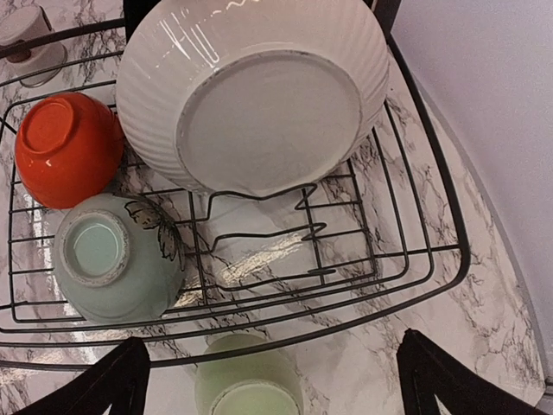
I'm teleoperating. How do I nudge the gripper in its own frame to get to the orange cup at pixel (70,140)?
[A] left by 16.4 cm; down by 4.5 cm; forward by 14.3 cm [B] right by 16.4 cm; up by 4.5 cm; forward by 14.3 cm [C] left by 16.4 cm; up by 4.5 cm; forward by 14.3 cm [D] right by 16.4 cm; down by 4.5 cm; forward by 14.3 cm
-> [C]
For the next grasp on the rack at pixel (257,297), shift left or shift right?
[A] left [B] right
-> [A]
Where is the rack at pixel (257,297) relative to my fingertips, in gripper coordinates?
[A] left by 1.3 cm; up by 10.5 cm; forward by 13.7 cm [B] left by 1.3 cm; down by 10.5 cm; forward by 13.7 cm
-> [B]
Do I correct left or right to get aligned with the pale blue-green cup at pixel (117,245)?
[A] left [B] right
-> [A]
